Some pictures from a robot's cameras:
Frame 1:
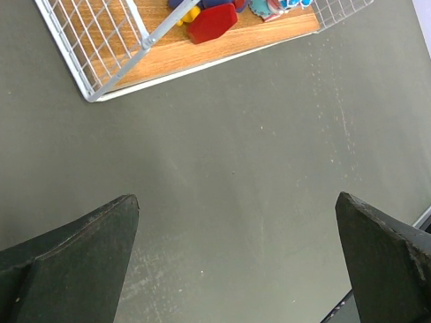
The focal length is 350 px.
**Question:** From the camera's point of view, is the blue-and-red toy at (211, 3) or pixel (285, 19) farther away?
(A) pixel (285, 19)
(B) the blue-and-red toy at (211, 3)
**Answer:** (A) pixel (285, 19)

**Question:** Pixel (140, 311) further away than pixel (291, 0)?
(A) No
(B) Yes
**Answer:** (A) No

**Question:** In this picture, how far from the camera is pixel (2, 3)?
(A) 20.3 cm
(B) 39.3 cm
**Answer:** (A) 20.3 cm

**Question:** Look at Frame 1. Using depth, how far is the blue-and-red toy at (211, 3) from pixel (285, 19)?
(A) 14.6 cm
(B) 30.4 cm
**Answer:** (A) 14.6 cm

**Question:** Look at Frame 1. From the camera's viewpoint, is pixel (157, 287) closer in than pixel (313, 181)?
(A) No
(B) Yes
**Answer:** (B) Yes

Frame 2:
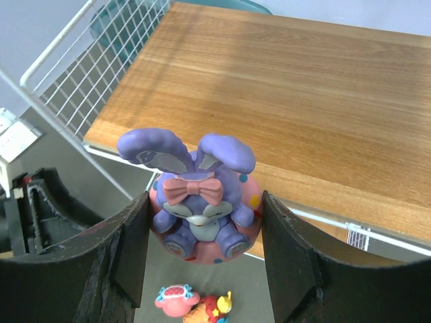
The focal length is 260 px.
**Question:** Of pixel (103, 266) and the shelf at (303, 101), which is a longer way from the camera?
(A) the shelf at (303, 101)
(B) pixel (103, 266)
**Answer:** (A) the shelf at (303, 101)

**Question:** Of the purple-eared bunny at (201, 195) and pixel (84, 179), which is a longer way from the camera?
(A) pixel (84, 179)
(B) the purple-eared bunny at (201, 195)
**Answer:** (A) pixel (84, 179)

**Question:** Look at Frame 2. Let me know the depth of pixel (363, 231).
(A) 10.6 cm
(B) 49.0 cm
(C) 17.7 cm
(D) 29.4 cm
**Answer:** (C) 17.7 cm

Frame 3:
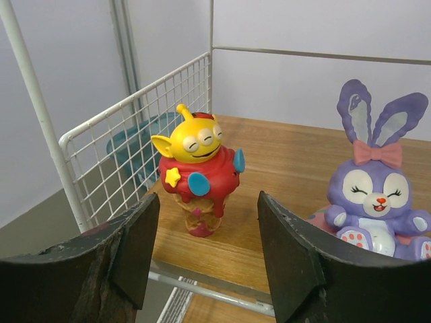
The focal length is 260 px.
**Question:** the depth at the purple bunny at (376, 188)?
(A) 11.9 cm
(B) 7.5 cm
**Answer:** (A) 11.9 cm

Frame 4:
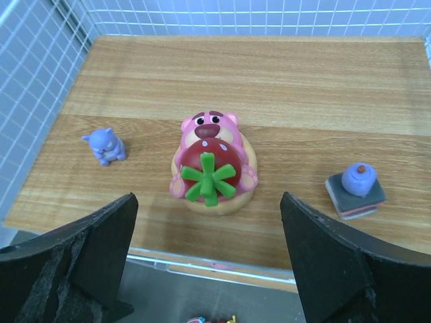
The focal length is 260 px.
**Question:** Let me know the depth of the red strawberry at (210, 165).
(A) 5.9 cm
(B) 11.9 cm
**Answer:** (B) 11.9 cm

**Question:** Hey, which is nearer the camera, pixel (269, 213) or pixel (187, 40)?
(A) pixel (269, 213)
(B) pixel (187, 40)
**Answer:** (A) pixel (269, 213)

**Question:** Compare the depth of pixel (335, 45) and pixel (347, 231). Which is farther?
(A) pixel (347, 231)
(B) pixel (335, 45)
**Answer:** (B) pixel (335, 45)

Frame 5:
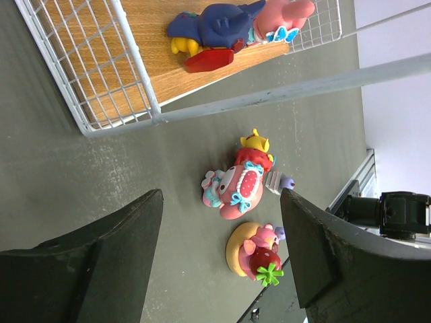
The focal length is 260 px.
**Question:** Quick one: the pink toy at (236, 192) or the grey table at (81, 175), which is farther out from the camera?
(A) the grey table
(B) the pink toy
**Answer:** (B) the pink toy

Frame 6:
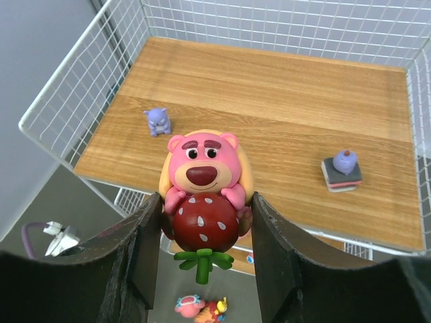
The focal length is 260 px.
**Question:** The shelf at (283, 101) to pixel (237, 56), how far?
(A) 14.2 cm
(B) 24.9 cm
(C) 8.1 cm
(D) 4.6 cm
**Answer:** (C) 8.1 cm

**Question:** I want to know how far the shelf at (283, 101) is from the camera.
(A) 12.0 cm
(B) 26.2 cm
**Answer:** (B) 26.2 cm

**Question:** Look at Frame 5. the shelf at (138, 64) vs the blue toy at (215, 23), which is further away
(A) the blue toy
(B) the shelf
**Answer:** (A) the blue toy

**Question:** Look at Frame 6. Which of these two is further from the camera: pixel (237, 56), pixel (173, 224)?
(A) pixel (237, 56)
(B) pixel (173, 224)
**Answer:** (A) pixel (237, 56)

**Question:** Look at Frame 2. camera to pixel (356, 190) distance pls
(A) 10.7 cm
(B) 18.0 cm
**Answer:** (B) 18.0 cm

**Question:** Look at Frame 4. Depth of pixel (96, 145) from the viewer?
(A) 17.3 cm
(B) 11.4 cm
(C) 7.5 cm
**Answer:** (A) 17.3 cm

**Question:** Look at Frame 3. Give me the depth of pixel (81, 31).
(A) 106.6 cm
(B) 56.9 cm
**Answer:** (B) 56.9 cm

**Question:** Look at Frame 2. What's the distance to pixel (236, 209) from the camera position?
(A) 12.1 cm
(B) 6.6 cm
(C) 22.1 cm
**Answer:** (A) 12.1 cm

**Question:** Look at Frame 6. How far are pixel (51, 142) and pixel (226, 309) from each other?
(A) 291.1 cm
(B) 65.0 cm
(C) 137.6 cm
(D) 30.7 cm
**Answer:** (B) 65.0 cm

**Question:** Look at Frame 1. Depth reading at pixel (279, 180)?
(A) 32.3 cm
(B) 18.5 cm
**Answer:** (A) 32.3 cm

